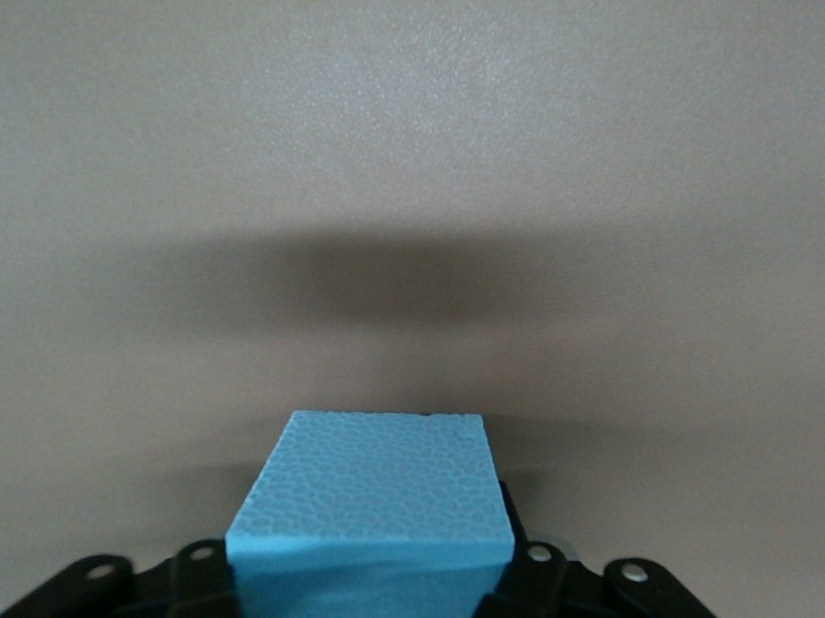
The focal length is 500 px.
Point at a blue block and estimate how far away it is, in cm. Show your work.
Position in the image: (374, 515)
Endpoints: (237, 514), (505, 514)
Size in the image = 505 − 237 = 268 px
Actual size ≈ 6.0 cm
Depth = focal length × actual size / size in the image = 500 × 6.0 / 268 = 11.2 cm
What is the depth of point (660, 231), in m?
0.139
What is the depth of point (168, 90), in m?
0.127
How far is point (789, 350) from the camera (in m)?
0.149
